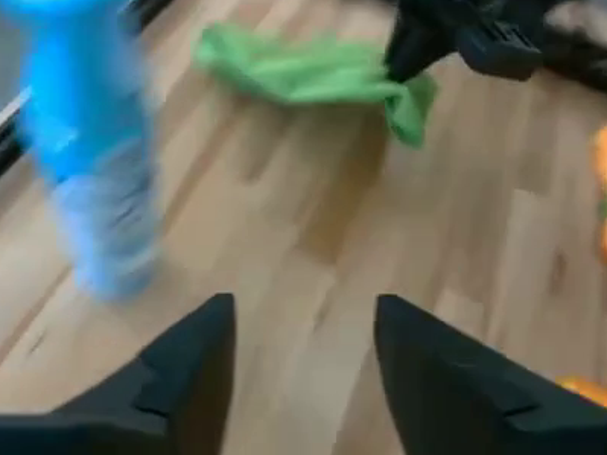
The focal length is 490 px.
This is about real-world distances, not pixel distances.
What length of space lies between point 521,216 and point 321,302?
0.221 metres

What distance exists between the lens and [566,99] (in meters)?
0.587

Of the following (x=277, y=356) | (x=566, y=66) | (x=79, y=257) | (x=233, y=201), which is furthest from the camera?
(x=566, y=66)

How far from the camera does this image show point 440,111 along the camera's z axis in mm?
531

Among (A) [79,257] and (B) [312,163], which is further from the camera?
(B) [312,163]

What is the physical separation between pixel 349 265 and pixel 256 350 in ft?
0.350

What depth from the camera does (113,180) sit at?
233 mm

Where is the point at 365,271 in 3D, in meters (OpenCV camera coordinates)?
(0.050, 0.036, 0.409)

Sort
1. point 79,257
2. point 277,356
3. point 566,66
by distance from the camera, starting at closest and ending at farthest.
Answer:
point 79,257 < point 277,356 < point 566,66

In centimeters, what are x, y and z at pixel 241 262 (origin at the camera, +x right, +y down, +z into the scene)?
(-5.0, 2.8, 38.9)

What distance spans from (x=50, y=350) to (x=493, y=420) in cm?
33.1

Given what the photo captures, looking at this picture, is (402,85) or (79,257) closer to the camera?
(79,257)

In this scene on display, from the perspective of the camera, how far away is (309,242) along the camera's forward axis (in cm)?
41.3

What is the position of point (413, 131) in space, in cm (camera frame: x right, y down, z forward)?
(9.3, -8.2, 43.1)

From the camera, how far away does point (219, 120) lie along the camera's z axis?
46.0 cm

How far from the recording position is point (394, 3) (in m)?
0.613

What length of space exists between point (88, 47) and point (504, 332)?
14.44 inches

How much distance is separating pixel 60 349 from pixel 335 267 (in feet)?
0.705

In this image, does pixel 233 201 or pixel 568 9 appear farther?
pixel 568 9

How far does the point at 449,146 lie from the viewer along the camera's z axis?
506mm

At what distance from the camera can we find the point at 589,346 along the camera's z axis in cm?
42.0

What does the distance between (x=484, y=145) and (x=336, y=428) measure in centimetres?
32.7

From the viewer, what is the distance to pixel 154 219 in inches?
11.72
